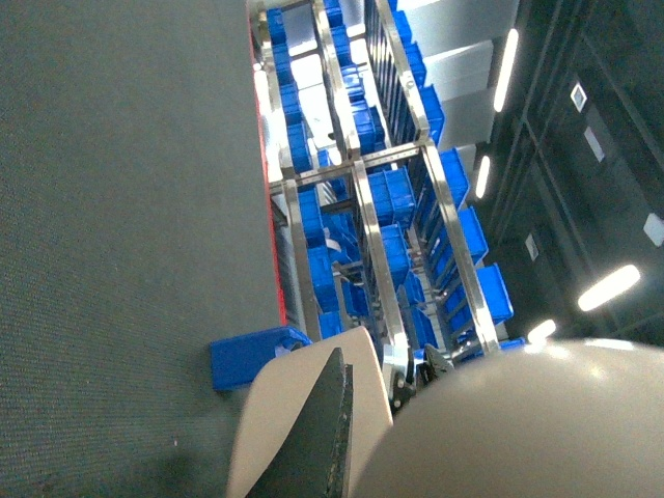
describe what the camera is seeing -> A tilted view of a grey floor beside metal racks filled with blue bins, with a blurry pale rounded object and a tan panel close to the camera and bright lights overhead.
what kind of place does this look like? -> It looks like a warehouse or storage area with metal racks along a grey floor.
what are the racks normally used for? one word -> Storage
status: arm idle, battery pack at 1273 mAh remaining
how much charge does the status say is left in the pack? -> 1273 mAh
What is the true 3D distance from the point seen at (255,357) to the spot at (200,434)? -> Approximately 8.2 cm.
